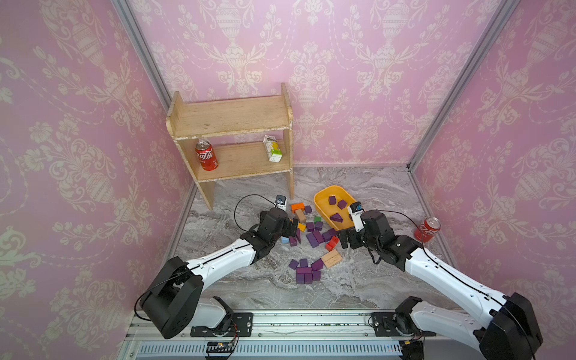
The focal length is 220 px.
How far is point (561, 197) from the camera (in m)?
0.575
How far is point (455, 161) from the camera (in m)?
0.948
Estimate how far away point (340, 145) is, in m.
1.160
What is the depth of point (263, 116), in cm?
79.5
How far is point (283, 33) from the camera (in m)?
0.778
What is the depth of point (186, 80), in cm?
90.4
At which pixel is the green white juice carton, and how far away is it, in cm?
(272, 148), 92.5 cm
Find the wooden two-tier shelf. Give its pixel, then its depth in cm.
(235, 160), 95.9 cm
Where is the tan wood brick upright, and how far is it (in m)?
(301, 217), 1.000 m
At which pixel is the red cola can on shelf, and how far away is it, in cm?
(204, 152), 83.9 cm
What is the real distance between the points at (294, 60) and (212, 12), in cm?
30.7
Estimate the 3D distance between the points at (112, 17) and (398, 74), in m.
0.992
